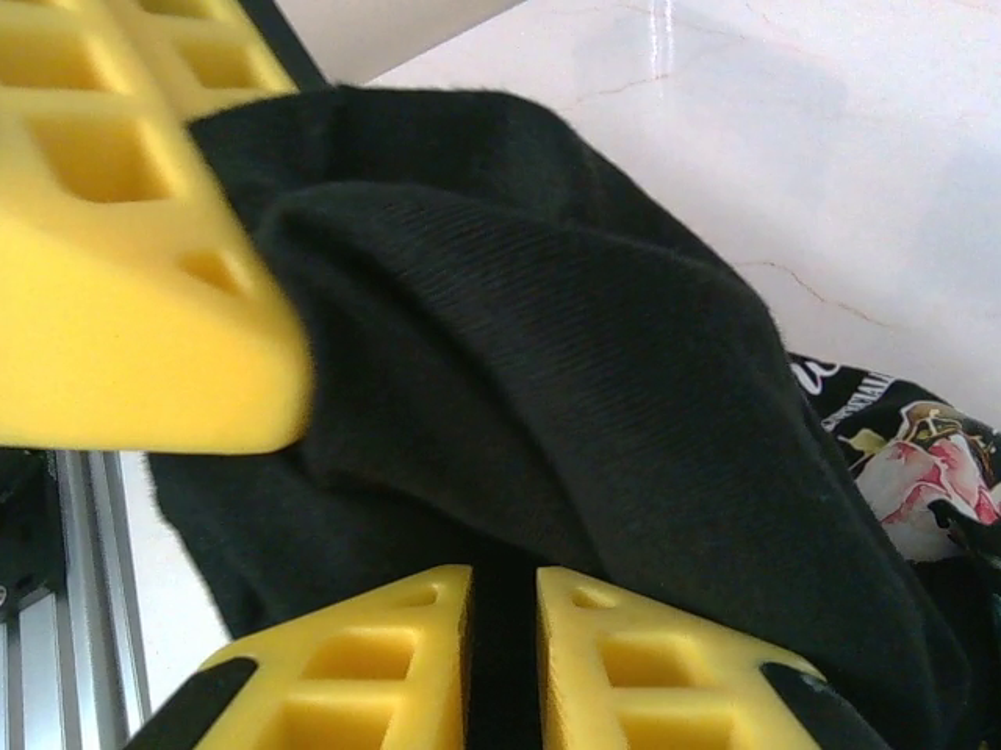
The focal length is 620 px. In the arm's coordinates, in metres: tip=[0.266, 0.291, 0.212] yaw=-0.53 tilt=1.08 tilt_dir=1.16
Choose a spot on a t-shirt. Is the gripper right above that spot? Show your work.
T-shirt: pixel (595, 391)
Spot straight below the gripper: (506, 594)
Offset right in the image ≈ 0.018 m
Offset up in the image ≈ 0.009 m
Image right, in the arm's axes = (cos(yaw), sin(yaw)) = (cos(-0.53), sin(-0.53)) = (0.863, -0.506)
Image up, in the arm's axes = (-sin(yaw), cos(yaw)) = (0.506, 0.863)
Move = offset right × image right + offset up × image up = 0.018 × (0.863, -0.506) + 0.009 × (0.506, 0.863) = (0.020, -0.001) m
Target = tip + move = (0.266, 0.291) + (0.020, -0.001) = (0.286, 0.290) m
Length of the move = √(0.020² + (-0.001)²) = 0.02002 m
Lined up (within 0.02 m)? 0.02002 ≥ 0.02, so no
